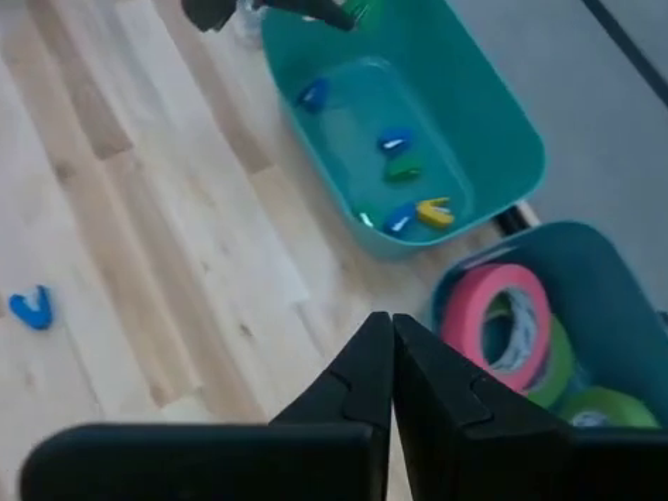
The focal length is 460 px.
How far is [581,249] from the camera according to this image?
0.406 meters

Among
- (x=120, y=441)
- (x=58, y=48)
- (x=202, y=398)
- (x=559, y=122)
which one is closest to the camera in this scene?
(x=120, y=441)

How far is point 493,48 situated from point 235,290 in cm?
159.9

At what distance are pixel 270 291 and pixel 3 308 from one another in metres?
0.250

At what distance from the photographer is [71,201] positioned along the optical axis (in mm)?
479

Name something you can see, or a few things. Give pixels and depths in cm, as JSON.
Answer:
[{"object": "pink tape roll", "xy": [504, 315], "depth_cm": 45.7}]

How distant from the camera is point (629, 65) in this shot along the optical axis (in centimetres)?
171.6

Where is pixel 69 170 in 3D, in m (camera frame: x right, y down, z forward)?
(-0.276, -0.084, 0.489)

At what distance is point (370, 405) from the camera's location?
63 millimetres

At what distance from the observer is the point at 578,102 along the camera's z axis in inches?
64.34

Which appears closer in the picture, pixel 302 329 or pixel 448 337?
pixel 448 337

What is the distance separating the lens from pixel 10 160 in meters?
0.486

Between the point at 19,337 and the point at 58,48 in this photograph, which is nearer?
the point at 19,337

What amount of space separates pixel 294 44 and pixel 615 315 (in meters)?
0.413

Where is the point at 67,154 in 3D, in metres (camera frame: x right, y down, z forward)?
(-0.281, -0.101, 0.493)

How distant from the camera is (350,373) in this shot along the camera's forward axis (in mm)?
73

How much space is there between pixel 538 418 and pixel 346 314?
41.4cm

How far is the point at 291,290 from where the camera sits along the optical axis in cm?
47.3
